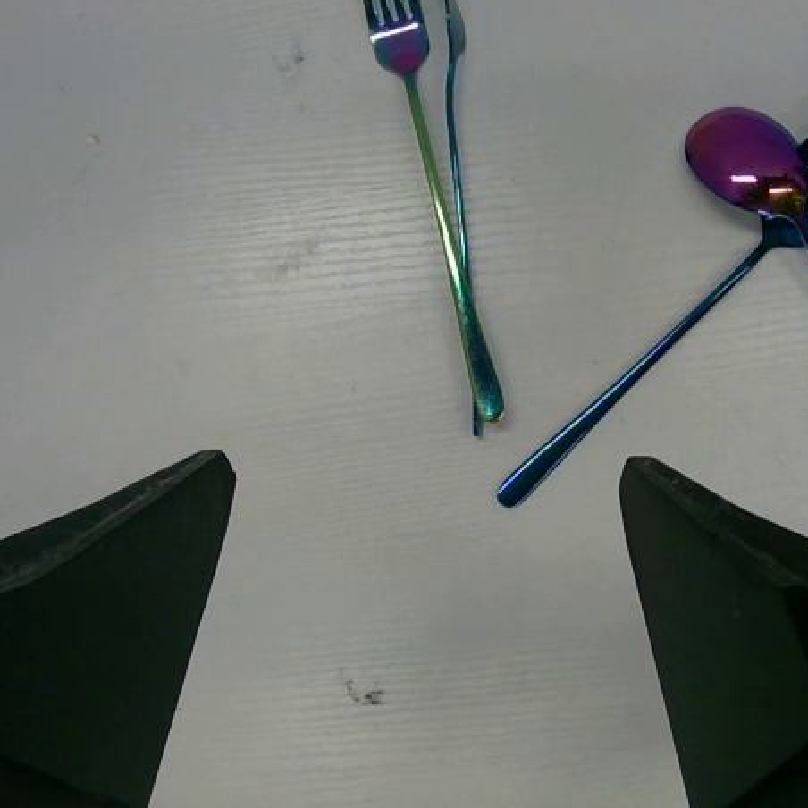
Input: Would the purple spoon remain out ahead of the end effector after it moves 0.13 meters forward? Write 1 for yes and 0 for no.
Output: 1
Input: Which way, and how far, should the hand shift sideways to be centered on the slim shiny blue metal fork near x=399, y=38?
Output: 0.017 meters to the left
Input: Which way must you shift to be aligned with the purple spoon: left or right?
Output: right
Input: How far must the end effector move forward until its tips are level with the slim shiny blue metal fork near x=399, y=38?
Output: approx. 0.215 meters
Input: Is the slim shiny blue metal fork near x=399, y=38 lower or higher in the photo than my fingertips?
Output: higher
